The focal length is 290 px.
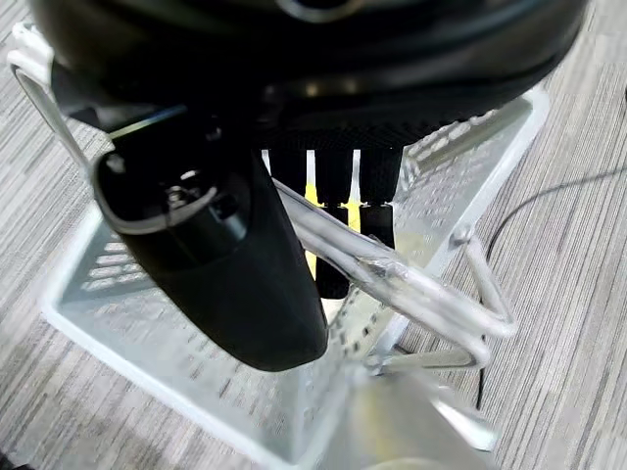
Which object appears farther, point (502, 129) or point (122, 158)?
point (502, 129)

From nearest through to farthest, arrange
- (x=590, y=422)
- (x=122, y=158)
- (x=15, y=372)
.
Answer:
1. (x=122, y=158)
2. (x=590, y=422)
3. (x=15, y=372)

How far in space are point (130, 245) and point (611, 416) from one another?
792 mm

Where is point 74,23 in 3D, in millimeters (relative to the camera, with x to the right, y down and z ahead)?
(-33, -30, 40)

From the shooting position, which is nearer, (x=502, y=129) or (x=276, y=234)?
(x=276, y=234)

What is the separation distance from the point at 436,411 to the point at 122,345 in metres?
0.24

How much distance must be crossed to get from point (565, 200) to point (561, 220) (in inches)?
2.02

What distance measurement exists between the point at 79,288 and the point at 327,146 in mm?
266

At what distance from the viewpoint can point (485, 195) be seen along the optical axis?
0.22 meters

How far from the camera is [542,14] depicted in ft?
0.15

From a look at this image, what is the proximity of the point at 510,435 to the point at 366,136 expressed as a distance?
68.0cm

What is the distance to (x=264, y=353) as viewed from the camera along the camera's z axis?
0.09m

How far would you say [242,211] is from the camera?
61 mm

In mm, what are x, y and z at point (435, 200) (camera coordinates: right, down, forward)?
(119, -43, 290)

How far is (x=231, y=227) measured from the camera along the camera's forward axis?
0.196ft

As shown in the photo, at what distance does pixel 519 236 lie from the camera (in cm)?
63.6

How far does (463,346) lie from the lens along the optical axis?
0.408 feet

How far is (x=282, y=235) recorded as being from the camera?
7.1 cm

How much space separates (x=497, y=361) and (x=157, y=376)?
1.937 feet

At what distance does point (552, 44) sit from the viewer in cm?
4.9

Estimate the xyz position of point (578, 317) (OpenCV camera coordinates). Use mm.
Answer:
(514, 144, 574)

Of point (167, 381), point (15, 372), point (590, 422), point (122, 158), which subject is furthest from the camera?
point (15, 372)

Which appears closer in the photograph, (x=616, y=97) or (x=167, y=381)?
(x=167, y=381)
